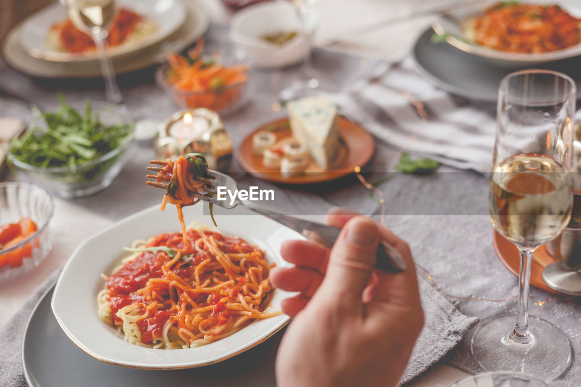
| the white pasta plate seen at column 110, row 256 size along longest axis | 21 cm |
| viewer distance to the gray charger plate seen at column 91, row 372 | 61 cm |
